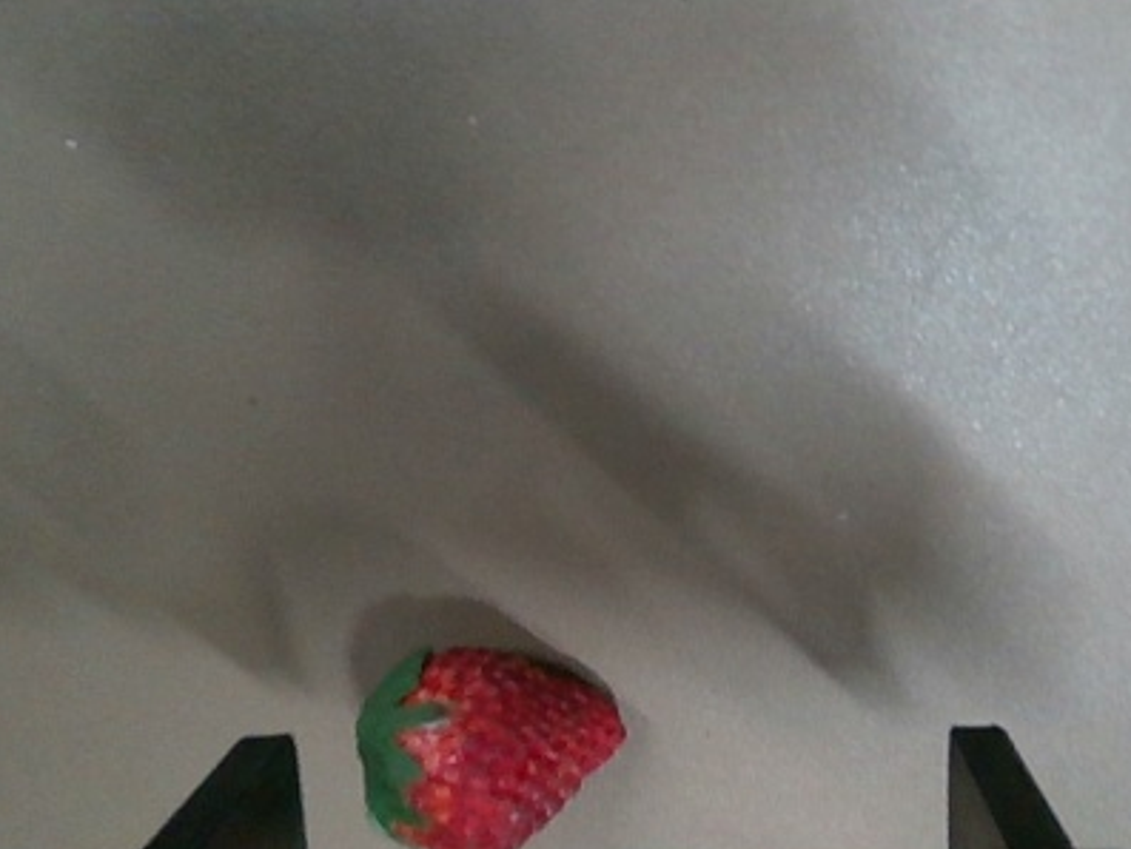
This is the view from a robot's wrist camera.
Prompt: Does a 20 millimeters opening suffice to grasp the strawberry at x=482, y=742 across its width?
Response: no

